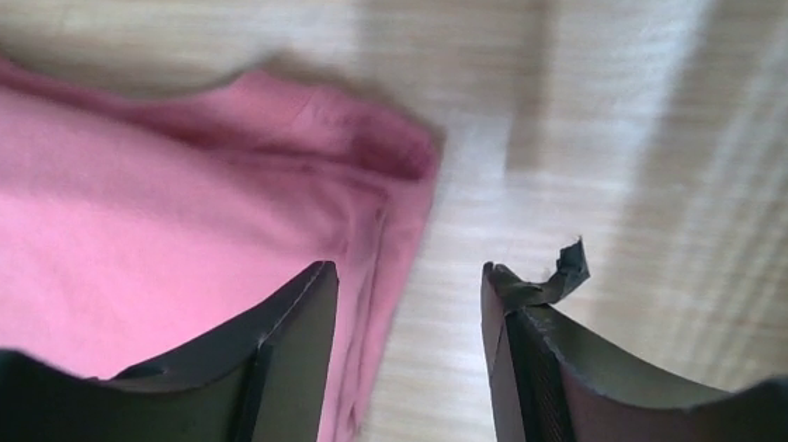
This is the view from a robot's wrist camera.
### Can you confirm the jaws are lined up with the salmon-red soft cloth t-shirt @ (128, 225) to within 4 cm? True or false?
false

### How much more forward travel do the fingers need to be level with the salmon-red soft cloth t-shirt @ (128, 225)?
0.020 m

